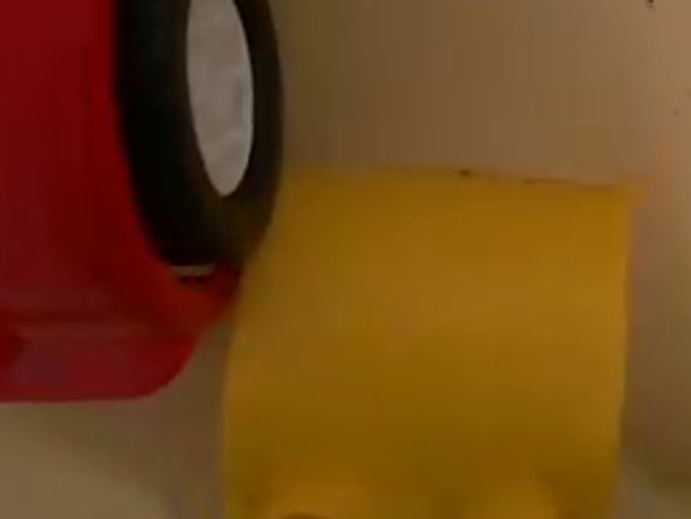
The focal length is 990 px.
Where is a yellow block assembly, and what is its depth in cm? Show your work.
Location: (429, 358)
Endpoints: (226, 445), (614, 480)
Span in pixels = sqrt((614 - 226)**2 + (480 - 445)**2) = 390 px
Real span ~ 3.1 cm
Depth = focal length * real span / span in pixels = 990 * 3.1 / 390 = 7.9 cm
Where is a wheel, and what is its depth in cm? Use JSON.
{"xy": [196, 46], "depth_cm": 6.9}
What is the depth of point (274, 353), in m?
0.079
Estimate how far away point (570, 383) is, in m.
0.078
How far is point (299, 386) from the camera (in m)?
0.078
